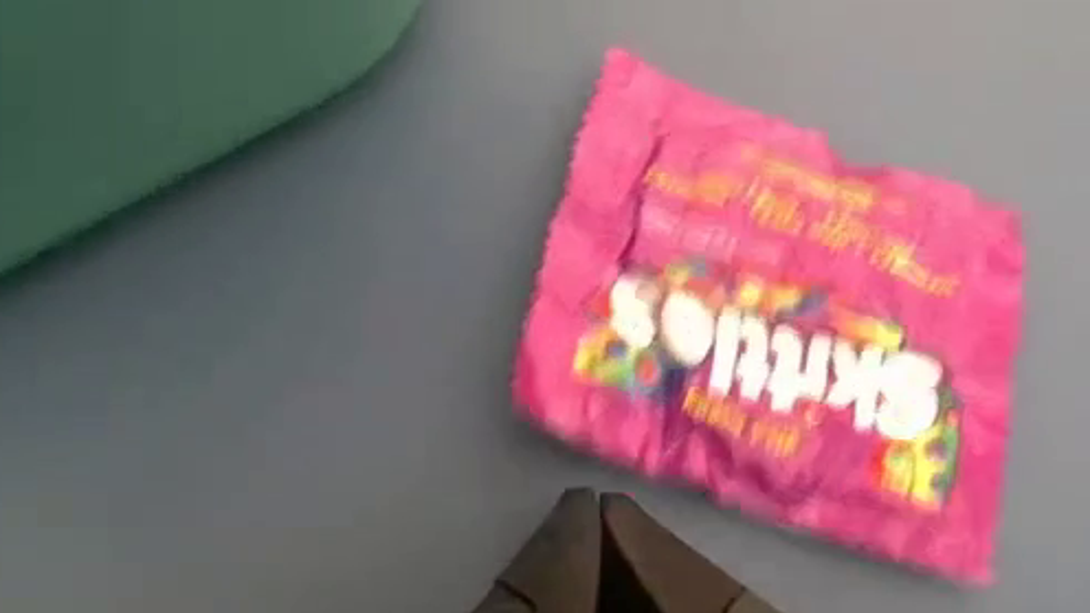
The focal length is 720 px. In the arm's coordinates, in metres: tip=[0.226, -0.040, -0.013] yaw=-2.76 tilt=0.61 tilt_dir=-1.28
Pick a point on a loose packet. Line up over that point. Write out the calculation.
Loose packet: pixel (587, 440)
Where the gripper would land: (604, 519)
Gap right in the image ≈ -0.003 m
Gap up in the image ≈ 0.011 m
Image right, in the arm's axes = (cos(yaw), sin(yaw)) = (cos(-2.76), sin(-2.76)) = (-0.928, -0.372)
Image up, in the arm's axes = (-sin(yaw), cos(yaw)) = (0.372, -0.928)
Move = gap right · image right + gap up · image up = -0.003 · (-0.928, -0.372) + 0.011 · (0.372, -0.928) = (0.007, -0.009) m
Target = tip + move = (0.226, -0.040) + (0.007, -0.009) = (0.233, -0.049) m
Length of the move = √(0.007² + (-0.009)²) = 0.011 m
Lined up to begin with (within 0.02 m)? 0.011 < 0.02, so yes
